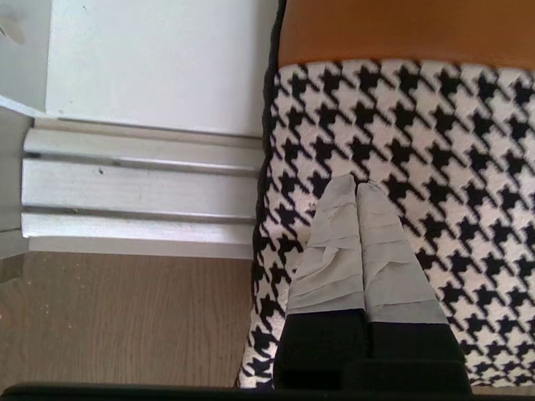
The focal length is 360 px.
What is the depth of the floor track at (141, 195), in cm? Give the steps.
True size ≈ 10.3 cm
Opposite edges: (138, 254), (145, 128)
Size in the image = sqrt((145 - 138)^2 + (254 - 128)^2) = 126 px
Distance from the camera = focal length * true size / size in the image = 360 * 10.3 / 126 = 29.4 cm
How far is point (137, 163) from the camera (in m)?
0.284
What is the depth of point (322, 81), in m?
0.219
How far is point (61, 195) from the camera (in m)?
0.275
